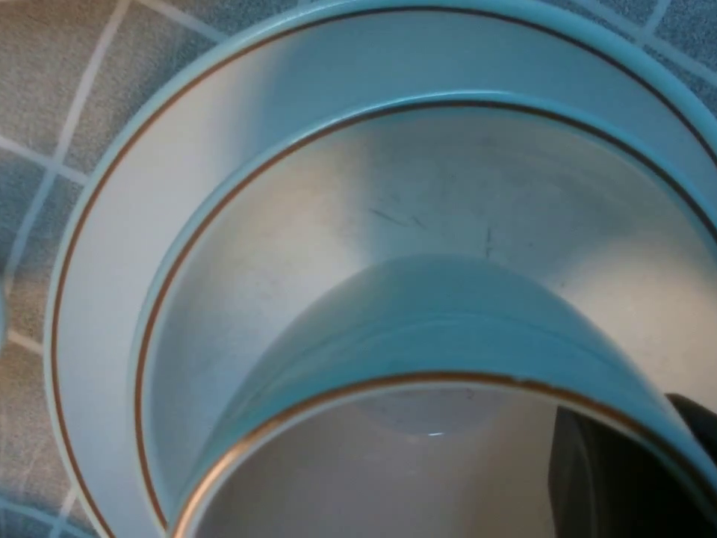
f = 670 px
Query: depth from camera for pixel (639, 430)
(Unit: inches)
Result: About 3.7in from the camera.
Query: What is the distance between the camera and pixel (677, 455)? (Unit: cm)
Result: I'd estimate 9.4cm.
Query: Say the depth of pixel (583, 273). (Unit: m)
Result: I'd estimate 0.179m.
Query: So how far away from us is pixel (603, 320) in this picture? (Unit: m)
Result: It's about 0.180m away.
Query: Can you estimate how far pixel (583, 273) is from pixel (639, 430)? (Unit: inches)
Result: They're about 3.5in apart.
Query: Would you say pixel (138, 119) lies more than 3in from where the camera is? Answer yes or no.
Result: Yes
